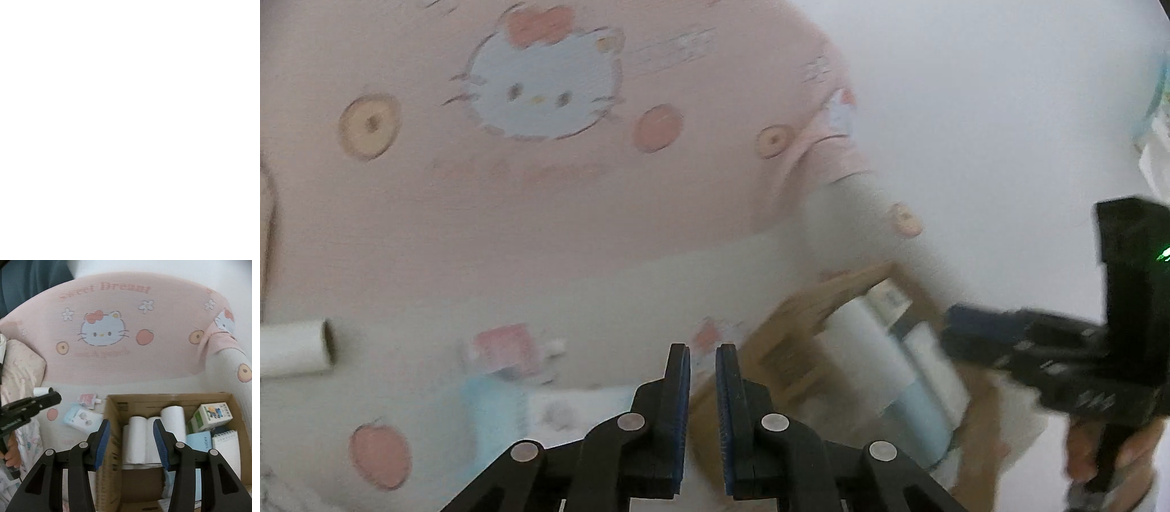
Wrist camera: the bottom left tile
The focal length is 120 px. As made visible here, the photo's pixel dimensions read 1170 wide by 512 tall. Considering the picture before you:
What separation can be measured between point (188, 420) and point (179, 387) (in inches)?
8.23

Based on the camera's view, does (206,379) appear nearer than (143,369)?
Yes

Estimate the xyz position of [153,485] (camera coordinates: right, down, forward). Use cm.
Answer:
(7.0, 26.2, 22.3)

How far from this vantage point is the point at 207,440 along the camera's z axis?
0.629 ft

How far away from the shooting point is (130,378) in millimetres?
481

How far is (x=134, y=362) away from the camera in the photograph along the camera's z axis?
0.455m

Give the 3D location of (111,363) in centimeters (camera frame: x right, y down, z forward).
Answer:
(-5.8, -9.0, 46.7)

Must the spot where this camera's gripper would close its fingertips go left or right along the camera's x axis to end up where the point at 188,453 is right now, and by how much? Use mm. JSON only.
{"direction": "right", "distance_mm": 36}

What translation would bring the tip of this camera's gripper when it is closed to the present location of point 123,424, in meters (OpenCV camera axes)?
(-0.012, 0.050, 0.136)

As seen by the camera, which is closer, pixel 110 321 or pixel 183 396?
pixel 183 396

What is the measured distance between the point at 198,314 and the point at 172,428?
380 millimetres

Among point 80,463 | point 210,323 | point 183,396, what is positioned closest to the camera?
point 80,463

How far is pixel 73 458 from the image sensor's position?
6.7 centimetres

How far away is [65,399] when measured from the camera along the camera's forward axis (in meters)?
0.459

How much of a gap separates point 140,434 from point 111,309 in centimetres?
39.0

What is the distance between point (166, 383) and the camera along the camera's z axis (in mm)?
463

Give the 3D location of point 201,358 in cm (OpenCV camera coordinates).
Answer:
(28.0, -10.3, 37.3)

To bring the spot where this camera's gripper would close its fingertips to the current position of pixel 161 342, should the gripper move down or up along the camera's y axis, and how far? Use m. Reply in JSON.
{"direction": "up", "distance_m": 0.197}

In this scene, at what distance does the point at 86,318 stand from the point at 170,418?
16.43 inches

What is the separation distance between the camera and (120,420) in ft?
0.822

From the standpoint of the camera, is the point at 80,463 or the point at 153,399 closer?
the point at 80,463

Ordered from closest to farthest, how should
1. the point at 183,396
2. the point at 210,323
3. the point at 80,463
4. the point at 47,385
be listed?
the point at 80,463 → the point at 183,396 → the point at 210,323 → the point at 47,385

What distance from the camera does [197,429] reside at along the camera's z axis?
224 millimetres

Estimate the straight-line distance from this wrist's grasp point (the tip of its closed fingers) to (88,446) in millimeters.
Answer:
60

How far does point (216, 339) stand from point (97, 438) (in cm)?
43.8

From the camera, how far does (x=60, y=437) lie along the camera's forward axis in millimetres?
363

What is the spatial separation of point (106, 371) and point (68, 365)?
6.95 inches
